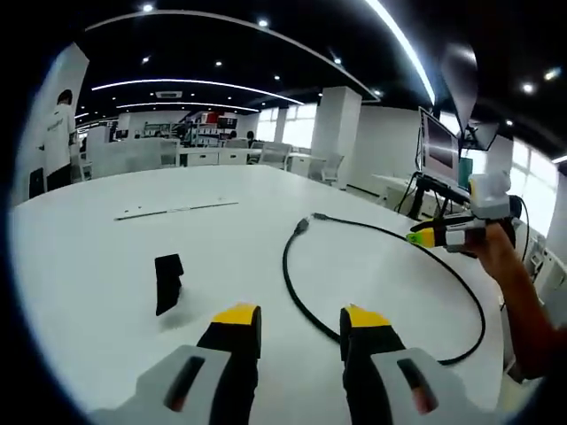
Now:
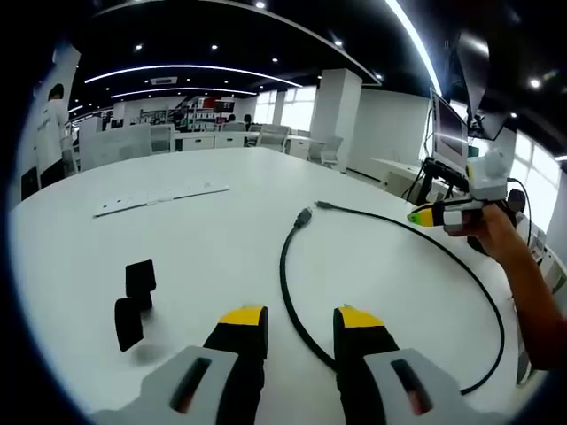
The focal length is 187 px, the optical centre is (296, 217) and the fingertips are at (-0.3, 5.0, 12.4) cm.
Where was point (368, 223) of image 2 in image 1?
[361, 232]
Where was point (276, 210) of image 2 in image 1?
[280, 221]
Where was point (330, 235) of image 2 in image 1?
[326, 241]
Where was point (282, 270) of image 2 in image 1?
[284, 269]
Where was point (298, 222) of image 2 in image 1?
[297, 230]
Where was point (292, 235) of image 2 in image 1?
[292, 241]
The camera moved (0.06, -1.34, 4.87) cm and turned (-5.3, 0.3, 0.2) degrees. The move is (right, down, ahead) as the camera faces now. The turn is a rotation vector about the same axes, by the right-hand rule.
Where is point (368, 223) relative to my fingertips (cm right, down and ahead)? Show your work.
Match in image 1: (361, 232)
Lens distortion: small
Without the rotation = (361, 232) rotated by (5.3, -0.3, -0.2) degrees = (360, 214)
Disparity in y = 214 - 223 = -9 px, too small to triangulate
Depth ~ 30.3 cm
Right of the camera ~ 12.5 cm
Down from the camera ~ 1.0 cm
From the fingertips = (right, down, depth) - fingertips = (12.5, 1.0, 30.3) - (-0.3, 5.0, 12.4) = (12.8, -4.0, 17.9) cm
Between the fingers? no
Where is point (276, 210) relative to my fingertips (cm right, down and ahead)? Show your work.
Match in image 1: (280, 221)
Lens distortion: small
Without the rotation = (280, 221) rotated by (5.3, -0.3, -0.2) degrees = (279, 204)
Disparity in y = 204 - 210 = -6 px, too small to triangulate
Depth ~ 29.5 cm
Right of the camera ~ -3.0 cm
Down from the camera ~ -1.2 cm
From the fingertips = (right, down, depth) - fingertips = (-3.0, -1.2, 29.5) - (-0.3, 5.0, 12.4) = (-2.7, -6.2, 17.1) cm
Between the fingers? no
